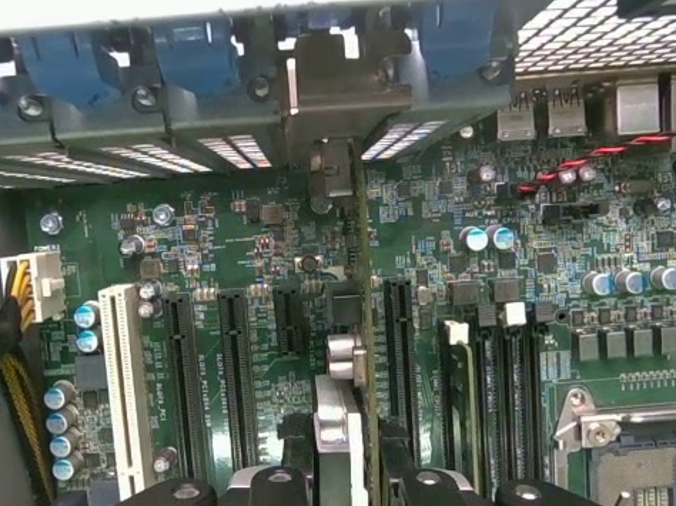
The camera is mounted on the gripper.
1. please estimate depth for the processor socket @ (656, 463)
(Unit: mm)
223 mm
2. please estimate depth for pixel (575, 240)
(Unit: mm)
217 mm
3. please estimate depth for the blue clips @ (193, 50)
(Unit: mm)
86 mm
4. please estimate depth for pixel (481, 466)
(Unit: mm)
218 mm
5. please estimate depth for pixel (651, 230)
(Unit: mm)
219 mm
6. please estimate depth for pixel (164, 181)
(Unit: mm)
207 mm
